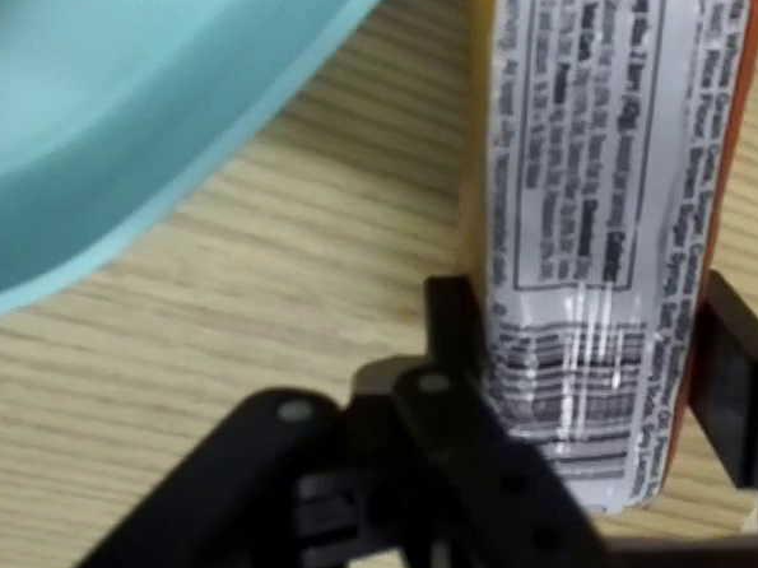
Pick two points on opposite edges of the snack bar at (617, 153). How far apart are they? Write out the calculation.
Actual size ~ 3.7 cm
Opposite edges: (479, 125), (727, 176)
Apparent size = sqrt((727 - 479)**2 + (176 - 125)**2) = 253 px
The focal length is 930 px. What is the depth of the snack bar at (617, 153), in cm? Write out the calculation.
Depth = focal length * actual size / apparent size = 930 * 3.7 / 253 = 13.6 cm
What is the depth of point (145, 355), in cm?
20.0
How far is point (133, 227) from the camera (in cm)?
15.6
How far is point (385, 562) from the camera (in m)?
0.232
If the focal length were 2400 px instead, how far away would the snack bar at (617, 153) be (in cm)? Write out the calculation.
Depth = focal length * actual size / apparent size = 2400 * 3.7 / 253 = 35.1 cm
